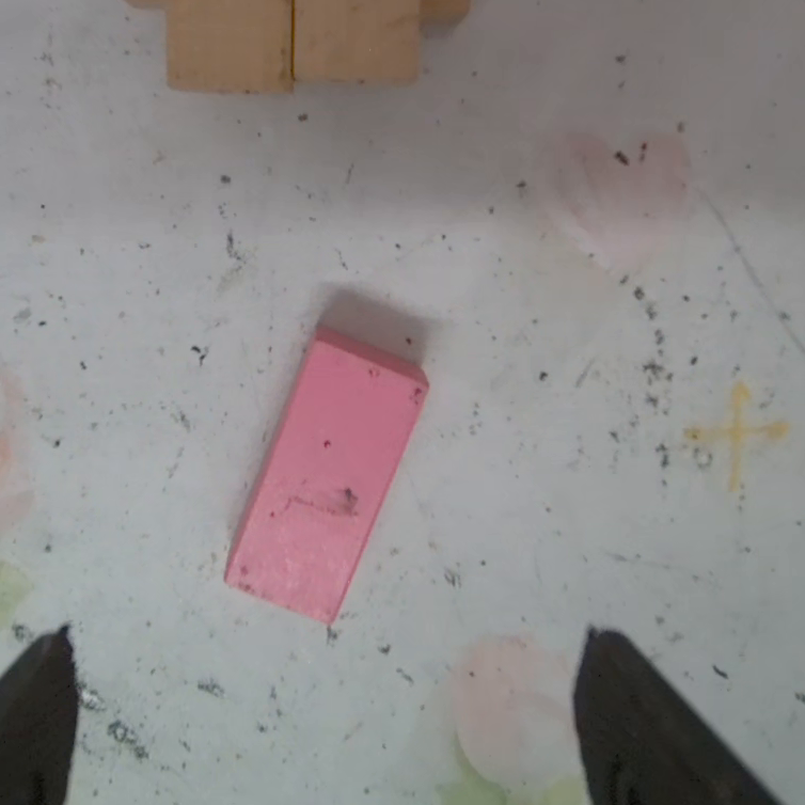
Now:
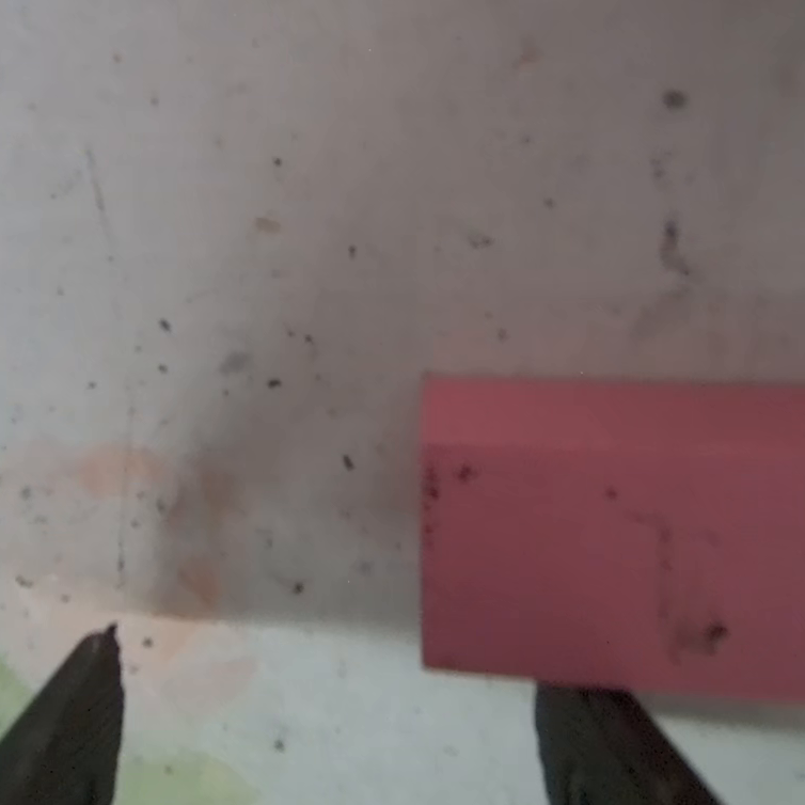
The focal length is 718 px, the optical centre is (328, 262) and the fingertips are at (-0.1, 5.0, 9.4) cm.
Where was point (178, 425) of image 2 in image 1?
out of view
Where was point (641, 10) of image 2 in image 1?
[207, 140]
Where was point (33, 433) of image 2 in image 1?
out of view
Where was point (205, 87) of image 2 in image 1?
[5, 169]
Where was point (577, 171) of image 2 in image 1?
[186, 211]
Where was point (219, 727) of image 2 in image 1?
[10, 541]
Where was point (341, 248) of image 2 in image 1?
[76, 249]
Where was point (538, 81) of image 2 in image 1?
[165, 170]
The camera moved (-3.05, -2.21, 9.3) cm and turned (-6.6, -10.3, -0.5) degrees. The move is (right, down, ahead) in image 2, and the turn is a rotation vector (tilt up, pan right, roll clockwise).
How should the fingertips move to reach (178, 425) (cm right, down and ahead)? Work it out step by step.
Match in image 1: out of view, so can't triangulate
Depth by eye ≈ 9.7 cm
Right of the camera ≈ -2.0 cm
Down from the camera ≈ 2.0 cm
Offset = (right, down, depth) − fingertips = (-2.0, 2.0, 9.7) − (-0.1, 5.0, 9.4) = (-1.9, -3.0, 0.3) cm
Between the fingers? no
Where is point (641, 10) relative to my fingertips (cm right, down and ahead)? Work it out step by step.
Match in image 1: (207, 140)
Lens distortion: small
Without the rotation = (207, 140) rotated by (6.6, 10.3, 0.5) degrees = (337, 54)
Disparity in x = 337 − 641 = -304 px
Pixels from centre = 337 − 328 = 9 px
Depth = (focal length × move right − pixels from centre × move ahead) ÷ disparity = (718 × (-3.05) − 9 × 9.3) ÷ (-304) = (-2189.9 − 83.7) ÷ (-304) = -2273.6 ÷ (-304) = 7.5 cm
Right of the camera = (x − centre x) × depth ÷ focal length = (641 − 328) × 7.5 ÷ 718 = 3.3 cm
Down from the camera = (y − centre y) × depth ÷ focal length = (10 − 262) × 7.5 ÷ 718 = -2.6 cm
Offset = (right, down, depth) − fingertips = (3.3, -2.6, 7.5) − (-0.1, 5.0, 9.4) = (3.4, -7.6, -1.9) cm
Between the fingers? no
